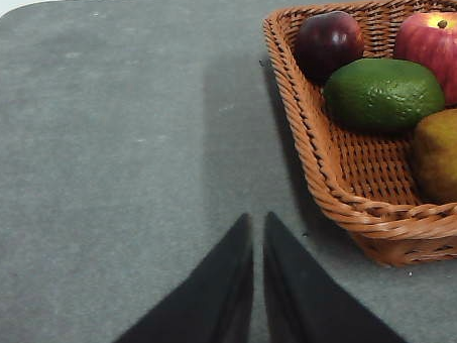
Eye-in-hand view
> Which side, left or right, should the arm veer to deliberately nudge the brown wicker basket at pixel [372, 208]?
Right
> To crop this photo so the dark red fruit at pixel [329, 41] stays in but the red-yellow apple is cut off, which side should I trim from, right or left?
Right
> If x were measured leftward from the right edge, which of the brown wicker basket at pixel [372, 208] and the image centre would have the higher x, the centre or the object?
The centre
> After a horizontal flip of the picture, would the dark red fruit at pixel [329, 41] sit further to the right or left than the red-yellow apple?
Right
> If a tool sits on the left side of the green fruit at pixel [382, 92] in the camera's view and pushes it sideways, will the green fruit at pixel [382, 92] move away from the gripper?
Yes
